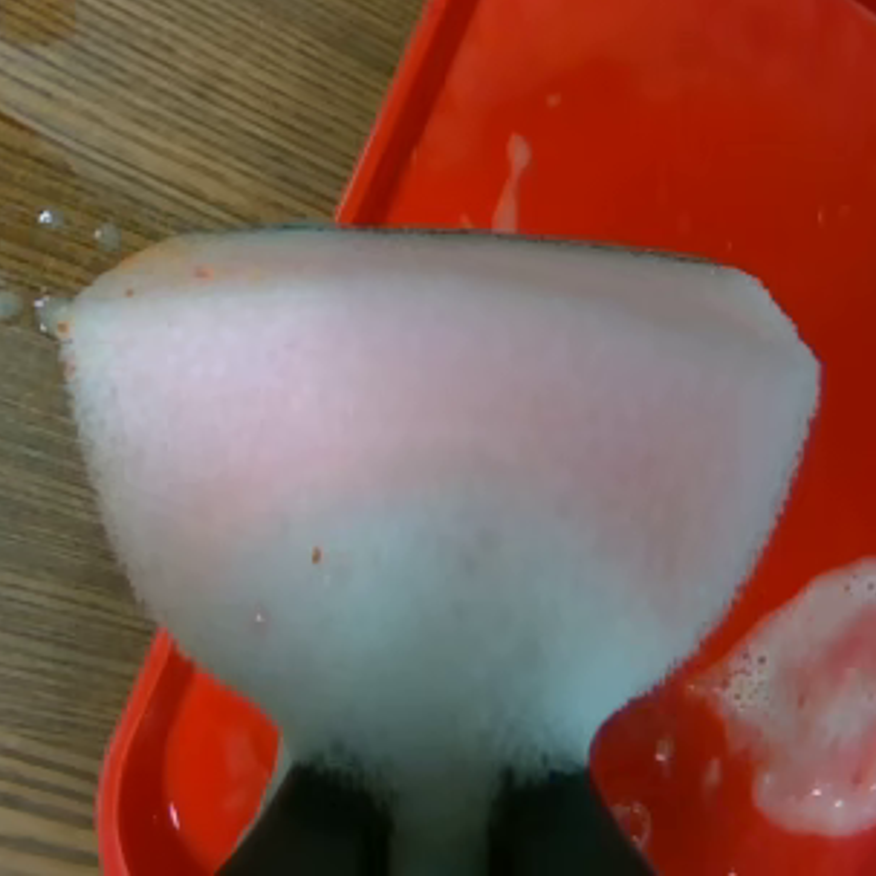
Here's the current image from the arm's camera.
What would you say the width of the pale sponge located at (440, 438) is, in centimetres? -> 5.5 centimetres
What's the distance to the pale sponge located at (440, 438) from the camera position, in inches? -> 3.0 inches
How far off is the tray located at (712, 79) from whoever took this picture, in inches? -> 9.7 inches
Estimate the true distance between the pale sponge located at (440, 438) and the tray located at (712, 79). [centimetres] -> 20.2 centimetres
